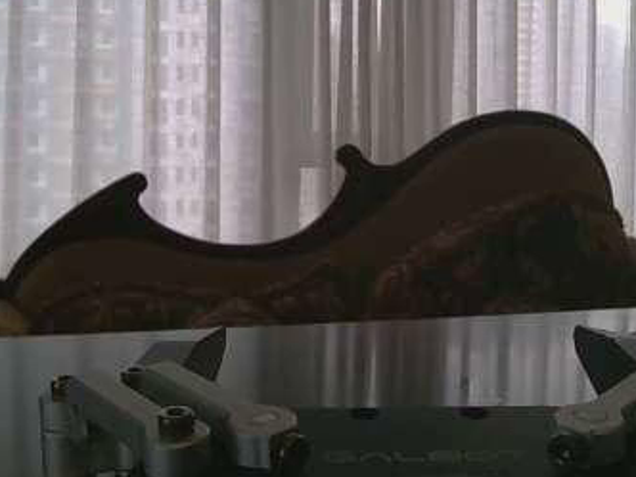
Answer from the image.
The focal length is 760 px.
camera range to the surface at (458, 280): 181.3 centimetres
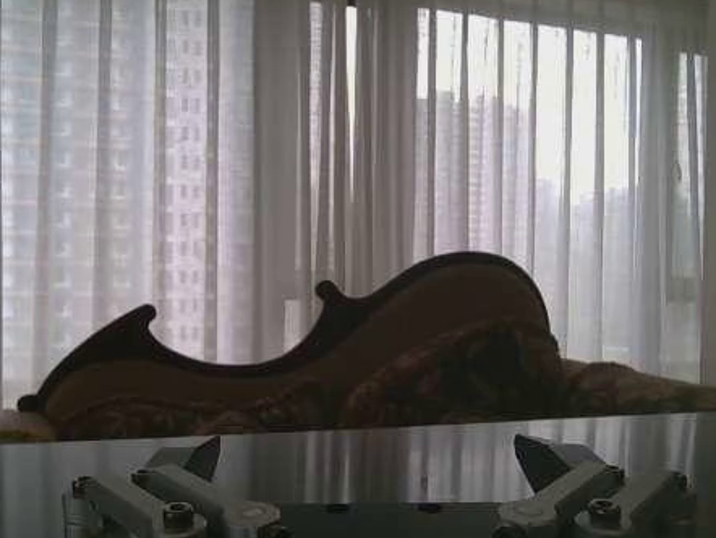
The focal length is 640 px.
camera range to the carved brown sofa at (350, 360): 198.6 centimetres
